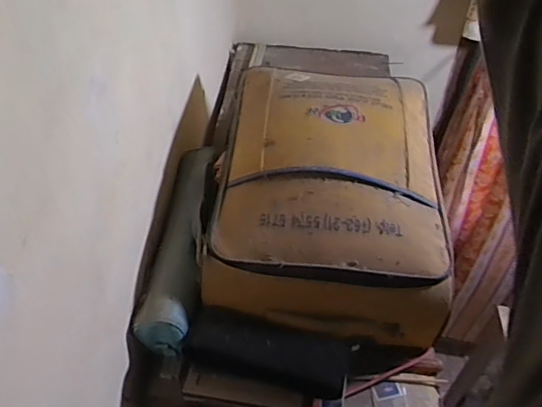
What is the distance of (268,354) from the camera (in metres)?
0.827

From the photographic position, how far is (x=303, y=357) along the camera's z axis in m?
0.860

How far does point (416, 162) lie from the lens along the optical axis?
93.5 cm

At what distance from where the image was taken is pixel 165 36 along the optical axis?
913 millimetres

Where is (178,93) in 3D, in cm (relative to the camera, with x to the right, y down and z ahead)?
(-18.8, -22.2, 103.7)

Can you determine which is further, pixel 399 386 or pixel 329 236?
pixel 399 386

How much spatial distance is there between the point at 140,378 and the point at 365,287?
417 mm

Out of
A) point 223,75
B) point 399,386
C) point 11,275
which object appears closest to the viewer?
point 11,275

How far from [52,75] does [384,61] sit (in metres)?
1.331

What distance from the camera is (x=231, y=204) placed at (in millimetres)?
871

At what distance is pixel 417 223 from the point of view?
86.9 cm

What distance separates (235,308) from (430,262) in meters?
0.331

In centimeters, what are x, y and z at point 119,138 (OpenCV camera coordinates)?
(-21.4, -9.2, 72.1)

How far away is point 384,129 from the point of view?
0.949 meters

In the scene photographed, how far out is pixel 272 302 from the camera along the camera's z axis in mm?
863

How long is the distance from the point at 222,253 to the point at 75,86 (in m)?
0.376

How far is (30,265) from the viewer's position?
504 mm

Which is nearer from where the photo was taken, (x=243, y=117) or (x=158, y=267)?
(x=158, y=267)

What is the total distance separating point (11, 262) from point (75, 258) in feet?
0.477

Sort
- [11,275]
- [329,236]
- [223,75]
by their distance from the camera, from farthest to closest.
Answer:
[223,75]
[329,236]
[11,275]

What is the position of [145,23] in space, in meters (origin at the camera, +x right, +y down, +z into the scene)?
(-0.196, -0.282, 0.800)

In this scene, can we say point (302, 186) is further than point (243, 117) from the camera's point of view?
No

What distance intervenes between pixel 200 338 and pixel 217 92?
843 mm
